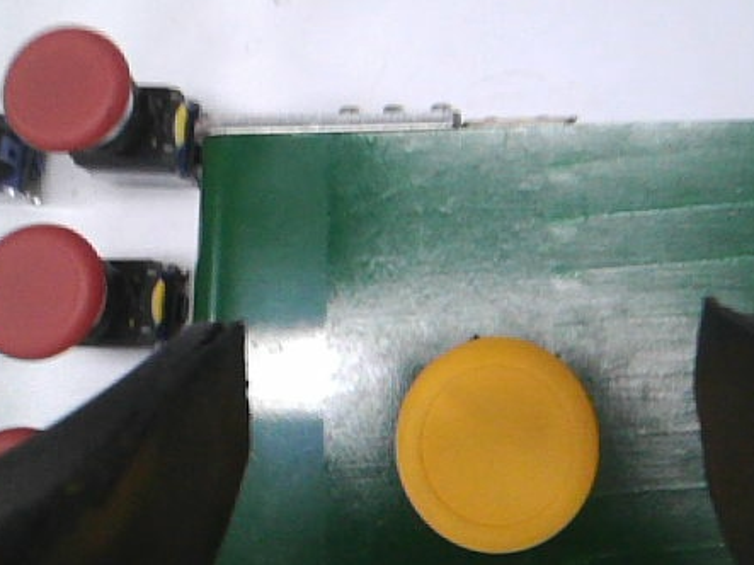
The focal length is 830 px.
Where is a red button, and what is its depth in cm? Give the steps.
Pixel: (36, 295)
Opposite edges: (9, 235), (66, 349)
Apparent size = √((66 - 9)² + (349 - 235)²) = 127 px
Physical size ≈ 3.7 cm
Distance = focal length × physical size / apparent size = 830 × 3.7 / 127 = 24.2 cm
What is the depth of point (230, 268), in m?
0.240
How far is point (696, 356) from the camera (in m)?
0.121
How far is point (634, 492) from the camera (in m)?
0.224
